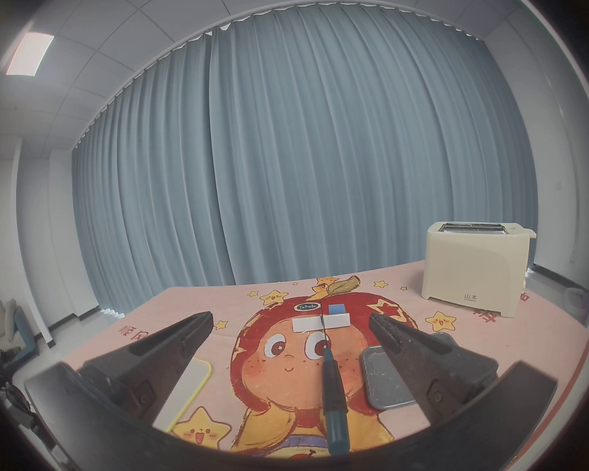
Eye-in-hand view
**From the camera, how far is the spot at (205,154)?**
0.977m.

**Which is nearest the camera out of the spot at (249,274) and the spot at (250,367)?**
The spot at (250,367).

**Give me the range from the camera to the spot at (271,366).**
0.233m.

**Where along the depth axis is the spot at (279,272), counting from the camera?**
1.115m.

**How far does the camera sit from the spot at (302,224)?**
1.025m.

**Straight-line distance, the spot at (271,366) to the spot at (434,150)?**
1.382m.

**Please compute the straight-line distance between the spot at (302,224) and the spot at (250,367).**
0.854m.

